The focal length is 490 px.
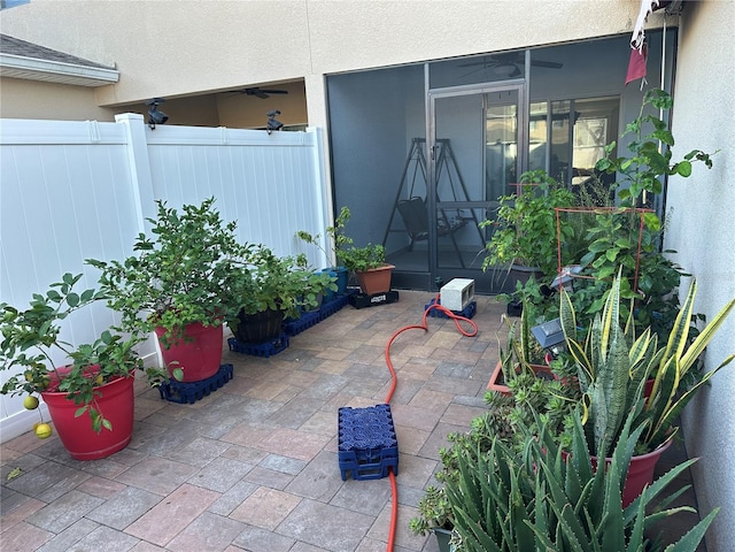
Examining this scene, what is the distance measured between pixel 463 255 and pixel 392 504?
3644 mm

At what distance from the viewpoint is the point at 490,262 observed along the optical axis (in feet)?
12.4

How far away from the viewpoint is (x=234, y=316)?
11.3 feet

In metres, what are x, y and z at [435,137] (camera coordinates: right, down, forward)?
(0.75, -1.51, 5.30)

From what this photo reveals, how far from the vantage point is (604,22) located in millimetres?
4305

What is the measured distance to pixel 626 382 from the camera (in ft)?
5.84

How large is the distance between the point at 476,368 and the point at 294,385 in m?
1.35

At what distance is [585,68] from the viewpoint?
191 inches

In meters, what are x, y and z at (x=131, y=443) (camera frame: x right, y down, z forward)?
(-1.40, 0.99, 2.88)

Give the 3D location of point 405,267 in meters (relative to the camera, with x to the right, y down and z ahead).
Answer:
(0.46, -0.10, 5.85)

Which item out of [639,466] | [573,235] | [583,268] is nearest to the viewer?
[639,466]

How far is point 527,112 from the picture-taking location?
4.83 m

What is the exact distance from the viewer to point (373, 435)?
2.53 metres

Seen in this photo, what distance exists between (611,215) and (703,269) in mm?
492

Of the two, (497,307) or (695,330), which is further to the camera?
(497,307)

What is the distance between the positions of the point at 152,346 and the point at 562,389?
3.11 meters

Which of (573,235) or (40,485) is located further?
(573,235)

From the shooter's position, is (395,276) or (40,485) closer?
(40,485)

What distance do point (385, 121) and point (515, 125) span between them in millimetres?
1473

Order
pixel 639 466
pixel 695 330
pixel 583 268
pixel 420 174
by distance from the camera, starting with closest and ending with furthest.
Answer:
pixel 639 466
pixel 695 330
pixel 583 268
pixel 420 174

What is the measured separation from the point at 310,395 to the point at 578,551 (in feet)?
7.76

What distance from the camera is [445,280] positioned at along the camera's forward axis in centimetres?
563

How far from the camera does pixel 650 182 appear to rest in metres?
2.27
